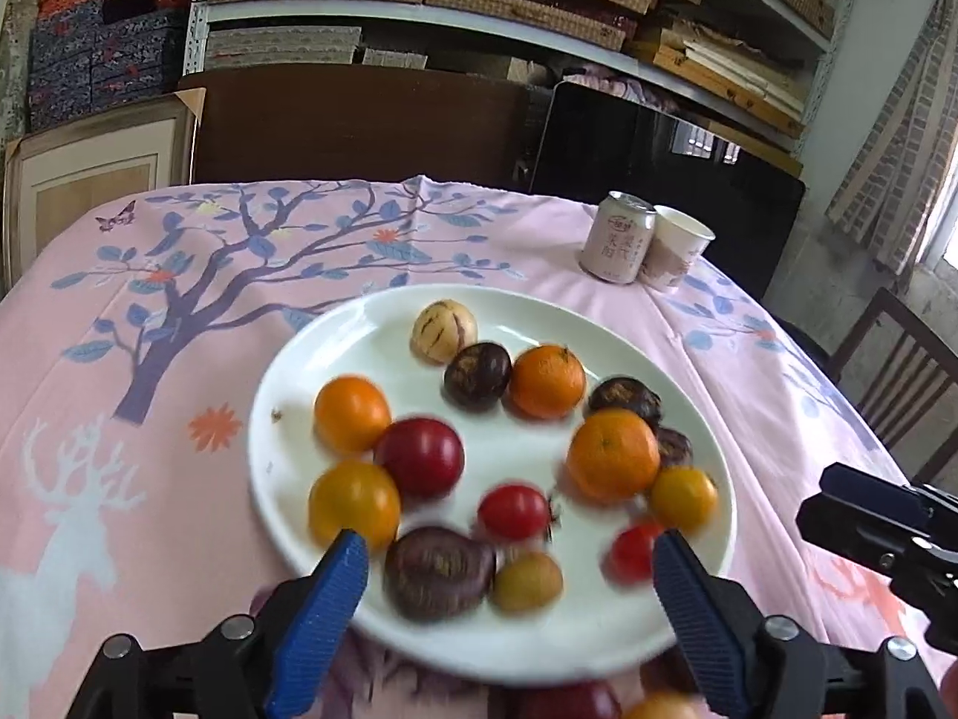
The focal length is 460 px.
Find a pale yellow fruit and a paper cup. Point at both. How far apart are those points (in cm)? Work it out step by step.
Pale yellow fruit: at (442, 330), depth ≈ 27.1 cm
Paper cup: at (678, 240), depth ≈ 44.1 cm
Offset in the image plane ≈ 26.2 cm
Depth offset = 44.1 − 27.1 = 17.0 cm
Total distance = √(offset in the image plane² + depth offset²) = √(26.2² + 17.0²) = 31.2 cm
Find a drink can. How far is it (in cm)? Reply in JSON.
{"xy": [620, 237], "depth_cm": 43.5}
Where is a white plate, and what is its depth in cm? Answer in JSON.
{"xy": [599, 629], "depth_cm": 18.2}
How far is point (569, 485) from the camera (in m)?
0.246
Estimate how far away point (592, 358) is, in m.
0.317
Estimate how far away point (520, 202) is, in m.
0.580
